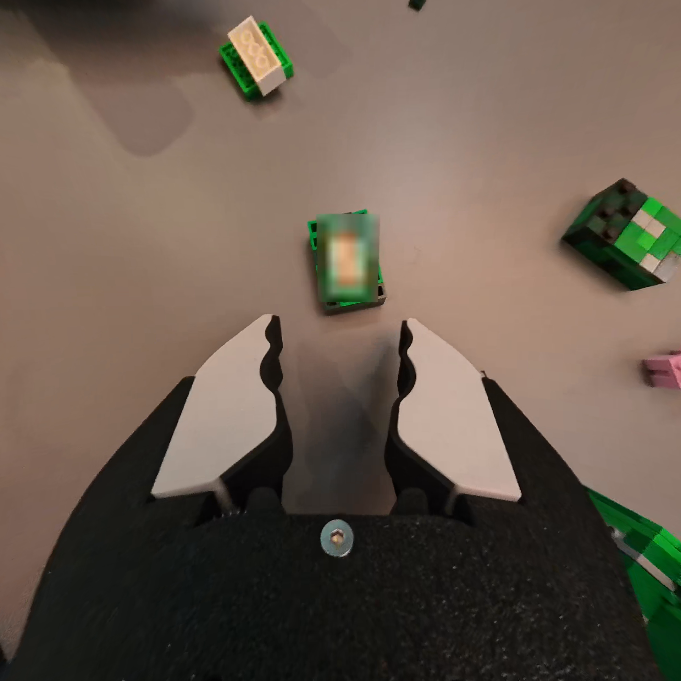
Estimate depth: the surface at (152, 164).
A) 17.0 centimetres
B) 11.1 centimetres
A) 17.0 centimetres
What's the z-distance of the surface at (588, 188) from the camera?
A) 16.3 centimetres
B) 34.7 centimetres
A) 16.3 centimetres
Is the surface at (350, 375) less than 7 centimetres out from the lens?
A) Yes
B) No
B) No
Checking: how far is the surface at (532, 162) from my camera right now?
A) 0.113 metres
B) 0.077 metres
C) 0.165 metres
C) 0.165 metres
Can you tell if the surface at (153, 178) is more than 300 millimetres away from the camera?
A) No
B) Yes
A) No
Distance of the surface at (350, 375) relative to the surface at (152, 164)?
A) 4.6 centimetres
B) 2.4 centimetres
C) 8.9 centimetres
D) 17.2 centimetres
D) 17.2 centimetres
